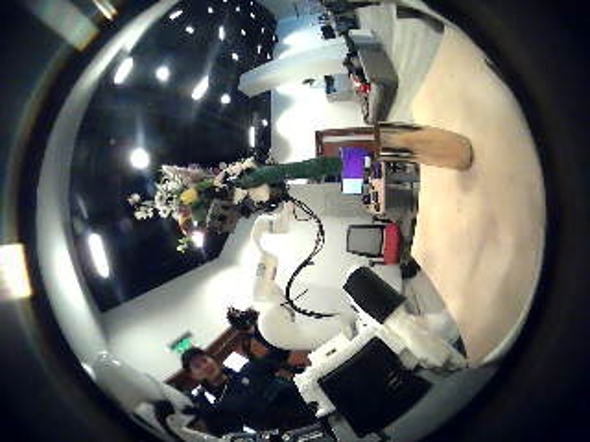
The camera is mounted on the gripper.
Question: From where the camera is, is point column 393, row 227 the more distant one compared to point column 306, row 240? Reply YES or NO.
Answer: NO.

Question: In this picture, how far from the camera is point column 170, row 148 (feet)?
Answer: 5.9 feet.

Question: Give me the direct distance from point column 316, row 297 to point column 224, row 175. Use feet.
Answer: 5.9 feet.

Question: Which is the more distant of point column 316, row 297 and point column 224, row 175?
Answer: Point column 316, row 297.

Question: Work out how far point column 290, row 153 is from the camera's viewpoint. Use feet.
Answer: 13.6 feet.

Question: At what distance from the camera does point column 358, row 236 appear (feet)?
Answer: 6.1 feet.

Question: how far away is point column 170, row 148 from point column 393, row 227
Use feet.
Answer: 11.8 feet.

